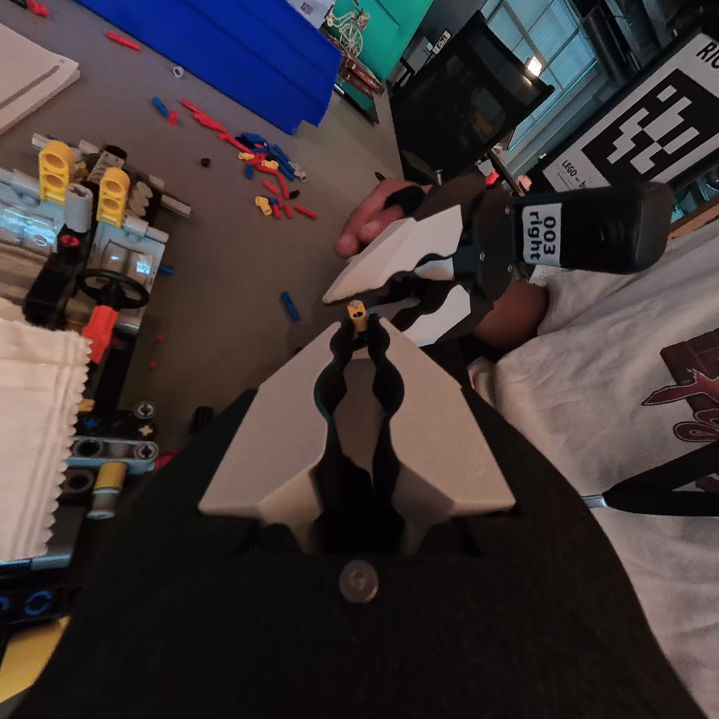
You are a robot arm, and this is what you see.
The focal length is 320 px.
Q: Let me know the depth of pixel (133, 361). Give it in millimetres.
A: 143 mm.
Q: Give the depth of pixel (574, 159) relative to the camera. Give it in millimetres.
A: 620 mm.
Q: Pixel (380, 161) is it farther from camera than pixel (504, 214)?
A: Yep.
